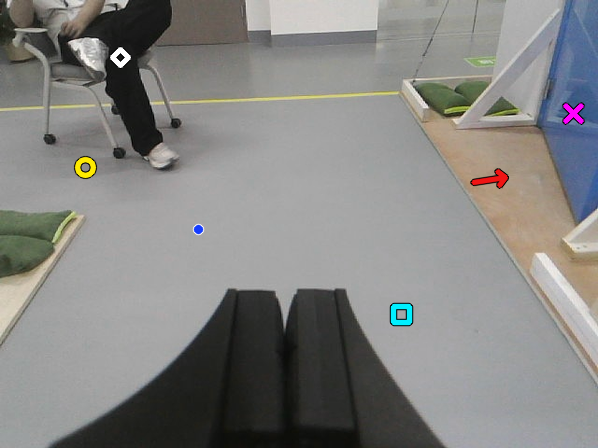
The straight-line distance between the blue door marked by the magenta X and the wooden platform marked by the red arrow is 0.35 m.
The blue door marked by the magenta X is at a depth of 1.85 m.
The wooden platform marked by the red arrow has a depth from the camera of 1.96 m.
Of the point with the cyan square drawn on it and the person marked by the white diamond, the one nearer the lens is the point with the cyan square drawn on it.
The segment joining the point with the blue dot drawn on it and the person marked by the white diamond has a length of 0.90 m.
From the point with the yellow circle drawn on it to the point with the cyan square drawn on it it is 1.74 m.
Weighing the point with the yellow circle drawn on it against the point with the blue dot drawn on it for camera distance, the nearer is the point with the blue dot drawn on it.
